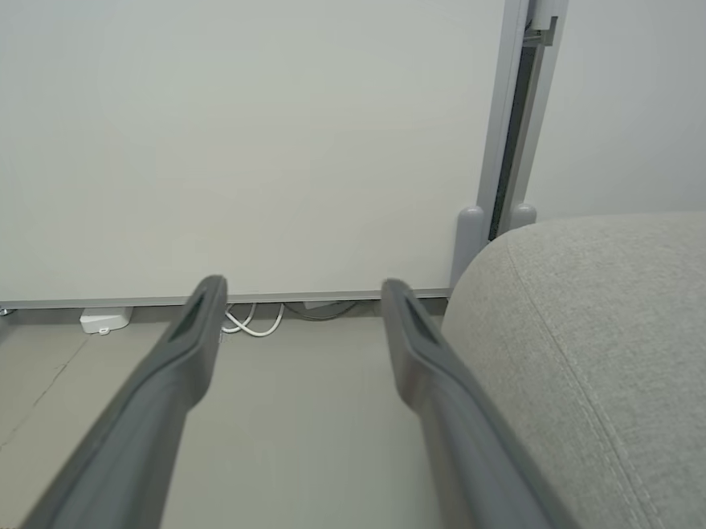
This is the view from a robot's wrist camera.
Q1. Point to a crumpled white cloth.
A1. I can't find the crumpled white cloth in this picture.

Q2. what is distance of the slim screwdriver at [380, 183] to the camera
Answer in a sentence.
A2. I don't see any slim screwdriver in this image.

